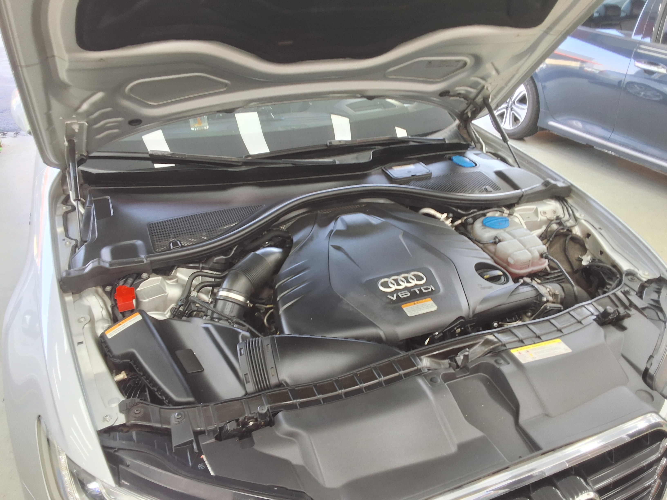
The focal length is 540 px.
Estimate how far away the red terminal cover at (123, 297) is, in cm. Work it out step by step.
Endpoints: (123, 285), (123, 311)
Real size ≈ 6.1 cm
Apparent size = 311 - 285 = 26 px
Distance from the camera = focal length * real size / apparent size = 540 * 6.1 / 26 = 126.7 cm
